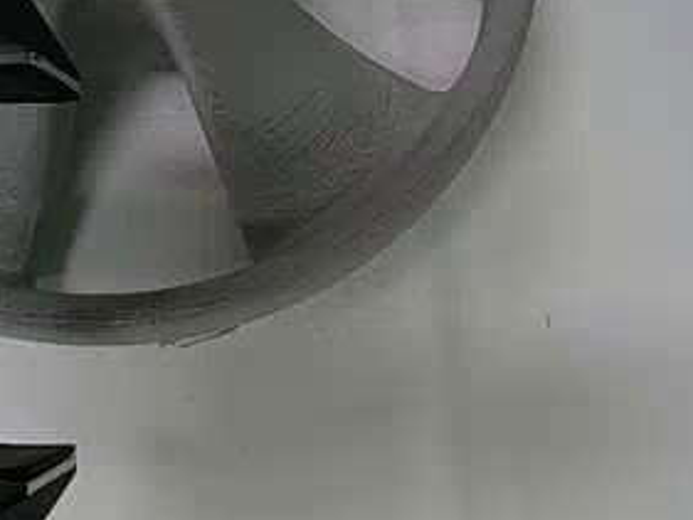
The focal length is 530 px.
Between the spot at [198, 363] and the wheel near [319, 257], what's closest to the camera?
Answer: the wheel near [319, 257]
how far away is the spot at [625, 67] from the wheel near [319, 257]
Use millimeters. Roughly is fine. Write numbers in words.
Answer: one hundred sixty-seven millimetres
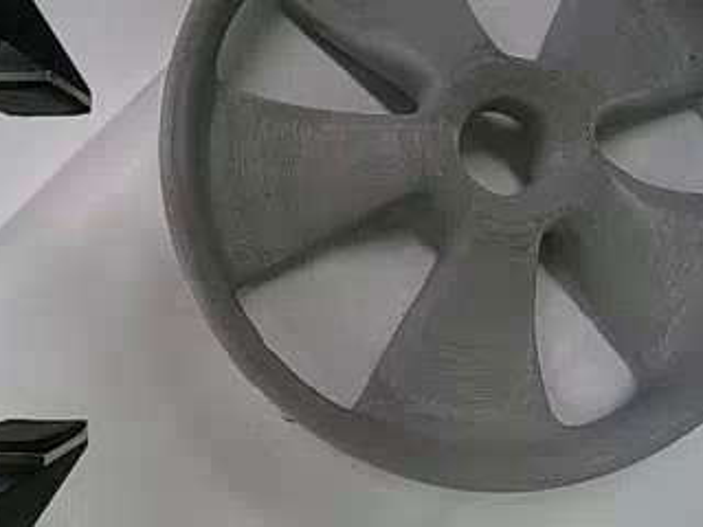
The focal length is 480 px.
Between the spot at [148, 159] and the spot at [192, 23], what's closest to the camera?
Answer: the spot at [192, 23]
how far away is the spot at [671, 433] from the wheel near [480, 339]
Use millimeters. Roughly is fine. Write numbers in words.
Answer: eighty-eight millimetres
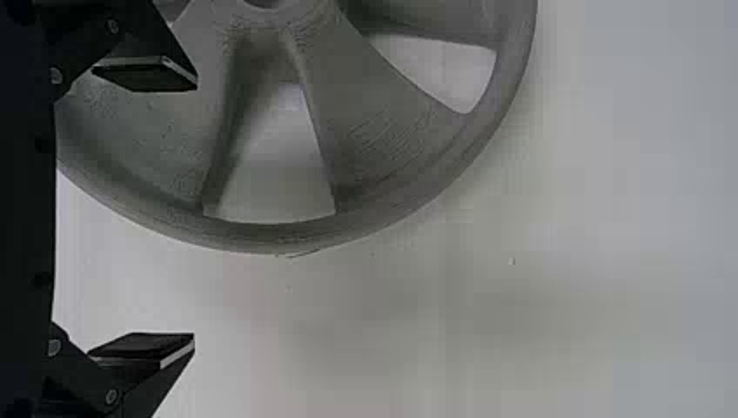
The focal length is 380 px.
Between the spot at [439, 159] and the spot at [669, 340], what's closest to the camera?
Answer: the spot at [439, 159]
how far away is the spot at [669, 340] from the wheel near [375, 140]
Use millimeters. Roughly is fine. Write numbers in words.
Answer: two hundred thirty-five millimetres
